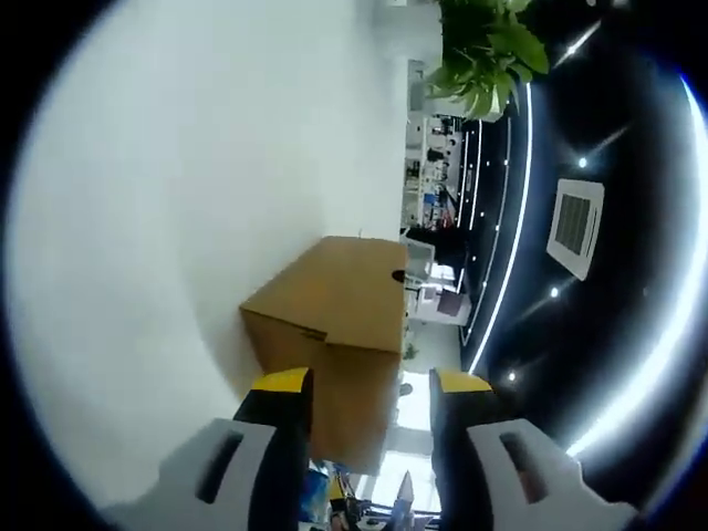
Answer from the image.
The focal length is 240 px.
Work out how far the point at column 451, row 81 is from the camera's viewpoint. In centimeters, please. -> 33.5 cm
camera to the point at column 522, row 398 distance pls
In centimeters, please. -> 251.1 cm
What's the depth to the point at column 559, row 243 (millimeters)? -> 2014 mm
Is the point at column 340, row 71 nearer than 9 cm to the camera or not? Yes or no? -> no
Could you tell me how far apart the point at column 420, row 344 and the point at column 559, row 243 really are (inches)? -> 175.8 in
